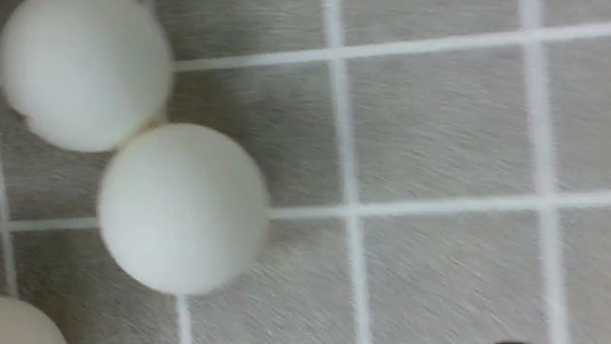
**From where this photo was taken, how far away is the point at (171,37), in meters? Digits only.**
0.234

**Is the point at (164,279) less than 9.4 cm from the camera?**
No

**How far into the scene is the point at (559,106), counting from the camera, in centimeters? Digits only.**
21.9

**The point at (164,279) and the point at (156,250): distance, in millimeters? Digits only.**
8

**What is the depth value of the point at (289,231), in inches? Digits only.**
9.2

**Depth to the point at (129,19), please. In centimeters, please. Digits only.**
20.6

